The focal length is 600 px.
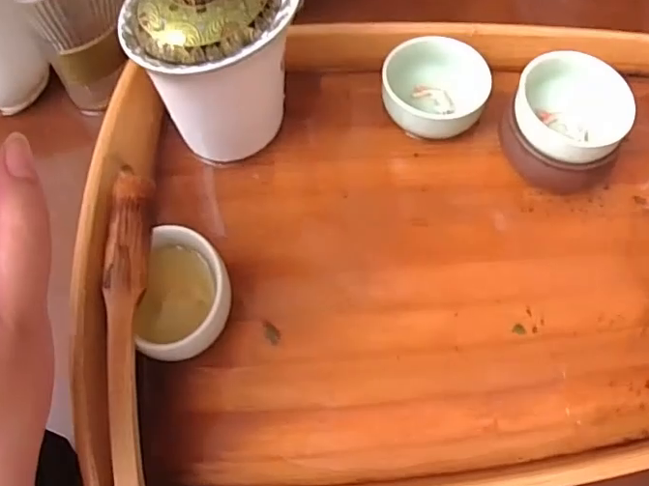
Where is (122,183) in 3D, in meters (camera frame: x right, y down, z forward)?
(-0.098, -0.026, 0.268)

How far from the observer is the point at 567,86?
0.27 metres

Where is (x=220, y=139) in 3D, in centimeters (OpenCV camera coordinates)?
(-5.4, -5.0, 29.2)

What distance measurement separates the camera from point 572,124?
275 millimetres

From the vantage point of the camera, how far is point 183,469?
0.25m

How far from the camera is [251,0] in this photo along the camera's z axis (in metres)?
0.24

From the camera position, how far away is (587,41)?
1.030 feet

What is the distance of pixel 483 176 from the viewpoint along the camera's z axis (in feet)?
0.99

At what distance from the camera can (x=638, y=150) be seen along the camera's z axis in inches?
12.07

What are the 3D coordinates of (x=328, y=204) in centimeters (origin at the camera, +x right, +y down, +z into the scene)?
(0.2, -1.9, 29.9)

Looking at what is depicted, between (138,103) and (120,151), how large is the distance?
0.03 m

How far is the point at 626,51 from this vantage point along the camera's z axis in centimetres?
31.7

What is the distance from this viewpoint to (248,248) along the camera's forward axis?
292mm
